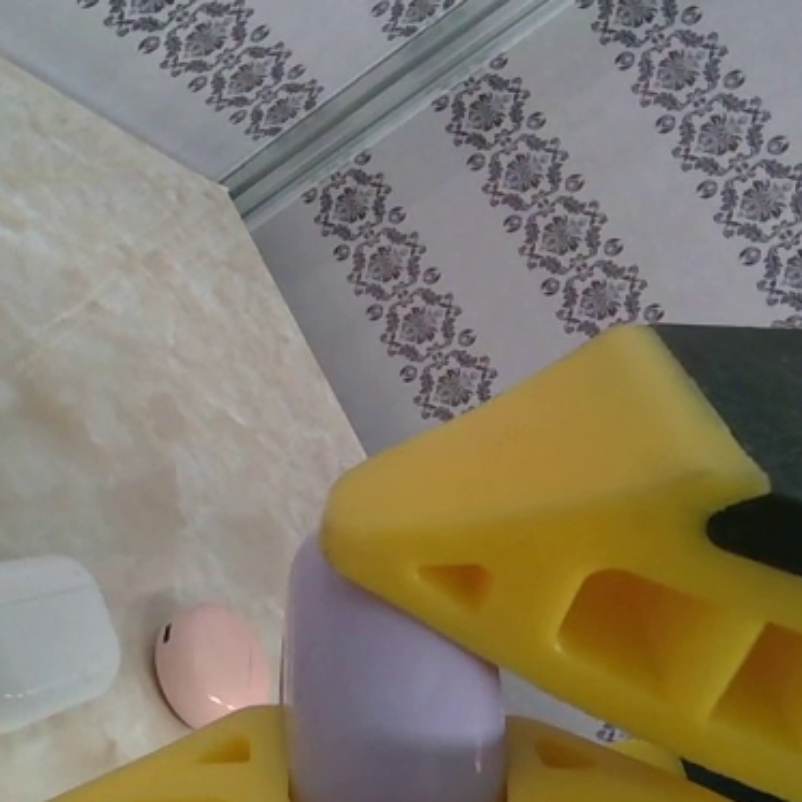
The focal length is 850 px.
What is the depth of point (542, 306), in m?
0.665
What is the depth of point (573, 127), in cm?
65.8
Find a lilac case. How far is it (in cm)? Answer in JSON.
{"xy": [390, 790], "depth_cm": 6.9}
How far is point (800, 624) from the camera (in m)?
0.062
